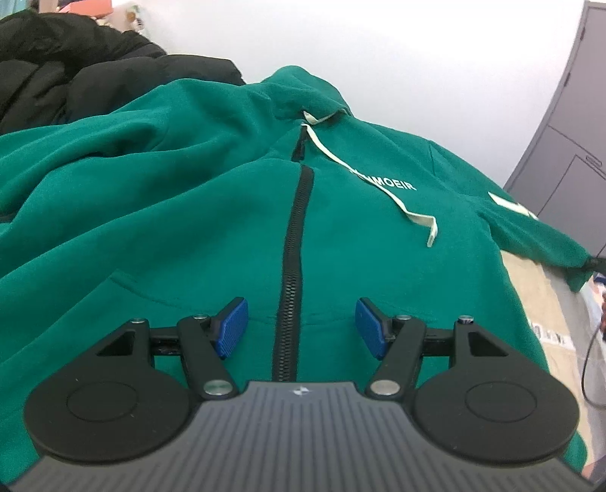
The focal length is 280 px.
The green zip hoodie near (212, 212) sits 0.204 metres from the camera.
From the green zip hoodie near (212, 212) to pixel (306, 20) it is 1.489 metres.
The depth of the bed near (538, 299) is 0.334 metres.
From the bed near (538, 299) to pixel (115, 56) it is 0.938 metres.
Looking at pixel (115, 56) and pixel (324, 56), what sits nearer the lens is pixel (115, 56).
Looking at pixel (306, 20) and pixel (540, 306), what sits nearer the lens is pixel (540, 306).
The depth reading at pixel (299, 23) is 1.186 metres.
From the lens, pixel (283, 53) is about 1.306 metres away.
